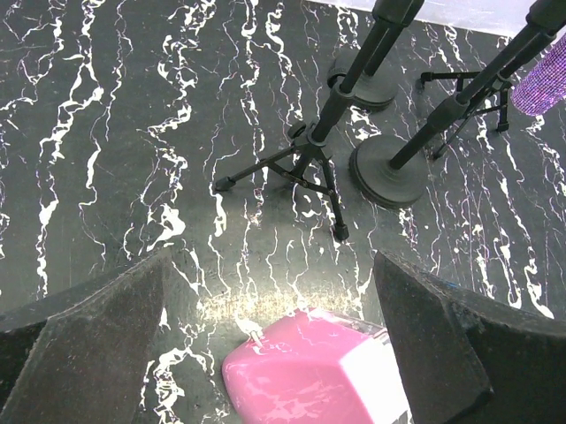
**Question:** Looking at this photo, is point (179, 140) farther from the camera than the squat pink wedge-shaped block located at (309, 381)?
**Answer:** Yes.

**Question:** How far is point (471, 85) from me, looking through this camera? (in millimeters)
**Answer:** About 328 mm.

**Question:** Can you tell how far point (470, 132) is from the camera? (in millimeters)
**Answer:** About 550 mm.

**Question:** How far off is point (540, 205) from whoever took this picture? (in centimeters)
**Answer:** About 52.1 cm.

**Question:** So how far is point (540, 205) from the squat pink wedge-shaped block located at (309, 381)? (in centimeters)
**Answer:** About 51.4 cm.

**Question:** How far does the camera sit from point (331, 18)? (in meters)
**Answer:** About 0.581 m.

